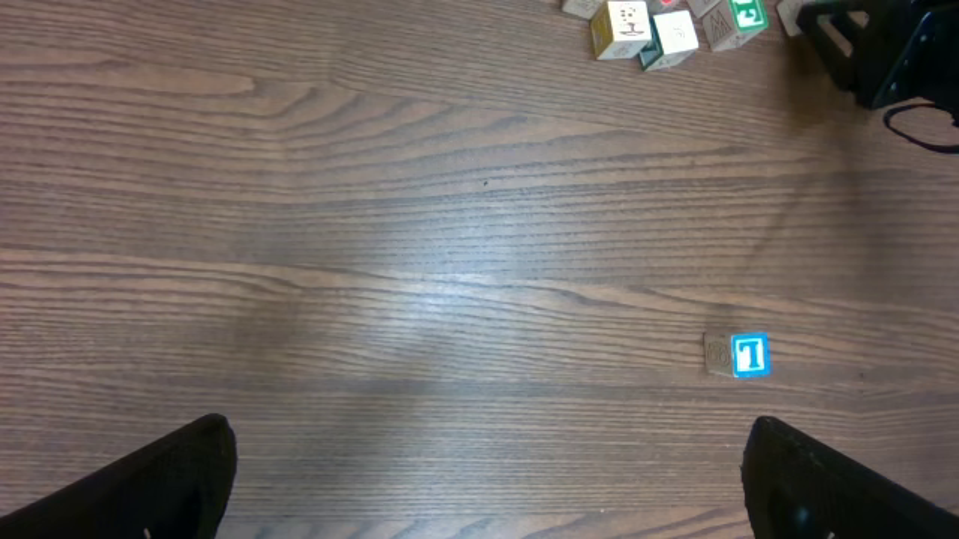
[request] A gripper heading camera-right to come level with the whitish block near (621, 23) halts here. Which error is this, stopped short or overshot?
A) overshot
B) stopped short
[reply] B
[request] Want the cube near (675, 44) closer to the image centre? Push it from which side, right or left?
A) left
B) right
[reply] B
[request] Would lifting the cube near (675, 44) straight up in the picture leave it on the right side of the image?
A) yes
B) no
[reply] A
